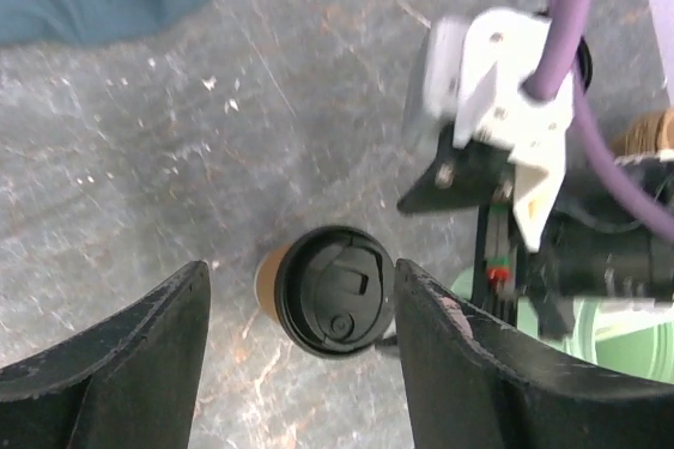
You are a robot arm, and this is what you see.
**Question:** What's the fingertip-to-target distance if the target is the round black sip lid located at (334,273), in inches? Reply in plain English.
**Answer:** The distance from the fingertips to the round black sip lid located at (334,273) is 7 inches.

